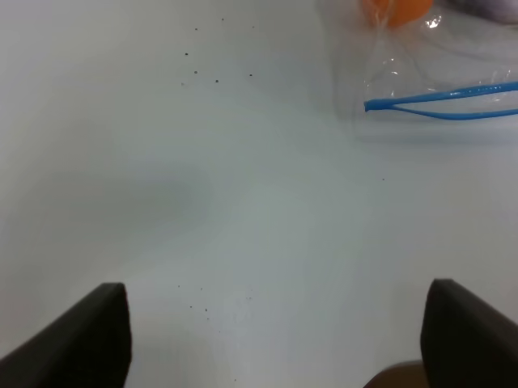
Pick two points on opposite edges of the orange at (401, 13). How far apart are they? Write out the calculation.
Physical size ≈ 4.3 cm
Edges: (364, 13), (426, 13)
Apparent size = 426 - 364 = 62 px
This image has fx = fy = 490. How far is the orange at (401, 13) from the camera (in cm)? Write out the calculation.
Distance from the camera = focal length * physical size / apparent size = 490 * 4.3 / 62 = 34.0 cm
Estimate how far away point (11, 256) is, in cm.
31.9
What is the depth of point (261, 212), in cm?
33.0
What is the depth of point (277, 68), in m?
0.353
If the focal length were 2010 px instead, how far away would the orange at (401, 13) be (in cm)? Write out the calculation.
Distance from the camera = focal length * physical size / apparent size = 2010 * 4.3 / 62 = 139.4 cm
